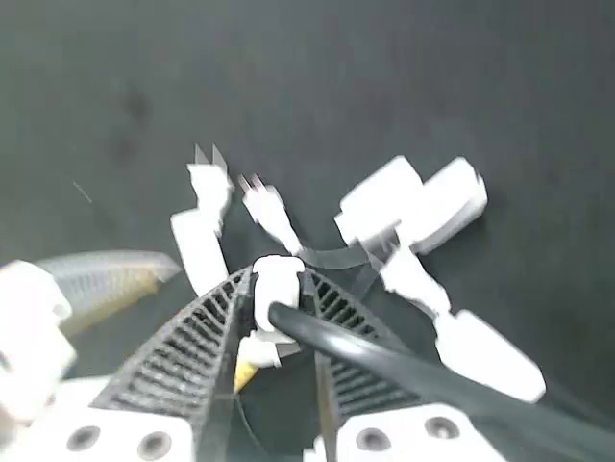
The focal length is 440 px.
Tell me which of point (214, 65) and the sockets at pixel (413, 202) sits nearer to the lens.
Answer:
the sockets at pixel (413, 202)
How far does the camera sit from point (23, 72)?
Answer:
around 40.3 cm
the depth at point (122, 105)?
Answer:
around 36.7 cm
